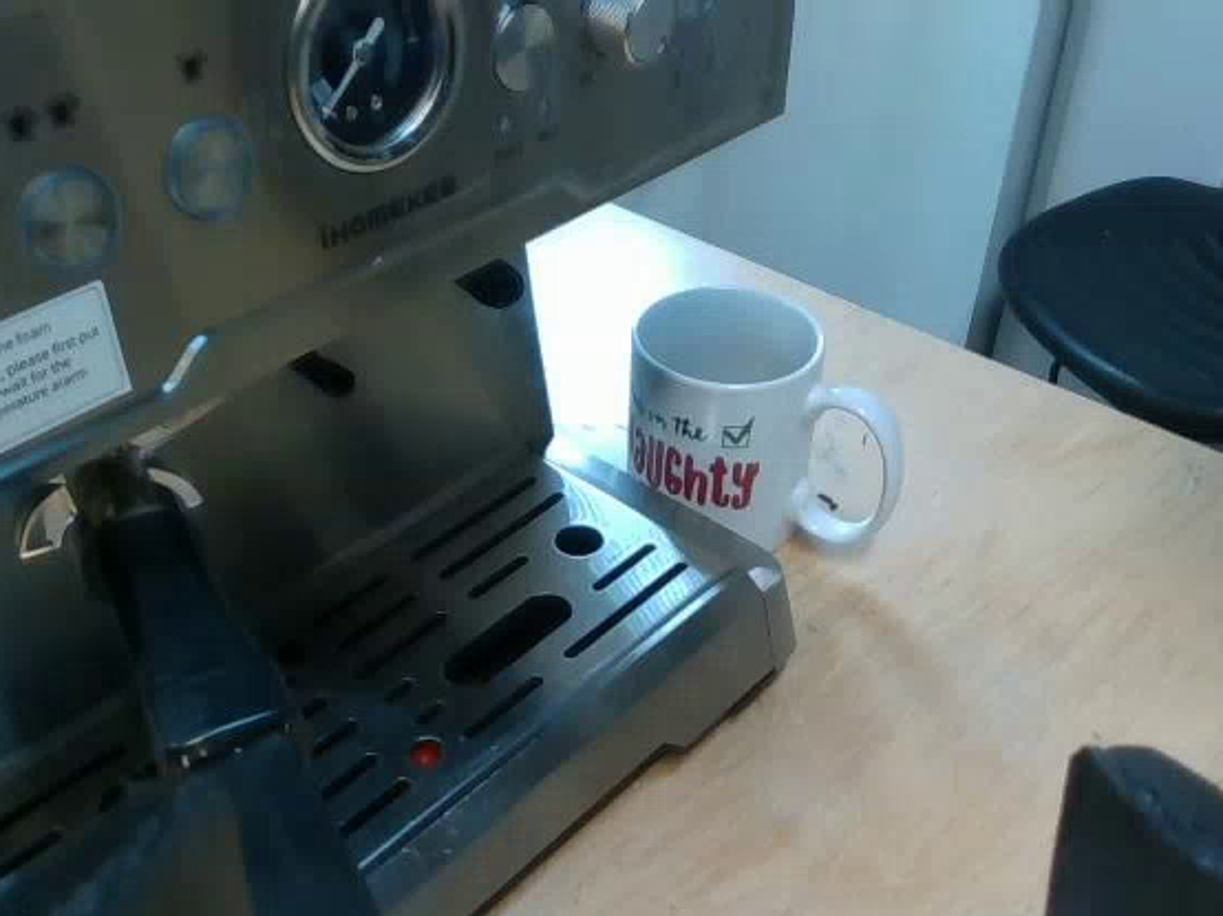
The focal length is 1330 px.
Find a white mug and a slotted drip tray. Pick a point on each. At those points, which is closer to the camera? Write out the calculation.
White mug: at (731, 398), depth ~ 52.2 cm
Slotted drip tray: at (431, 650), depth ~ 46.4 cm
Comparison: 46.4 < 52.2
Answer: slotted drip tray
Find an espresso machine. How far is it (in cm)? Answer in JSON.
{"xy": [270, 733], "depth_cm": 24.8}
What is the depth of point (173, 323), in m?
0.260
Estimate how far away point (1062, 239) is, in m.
1.218
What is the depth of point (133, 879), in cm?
9.5
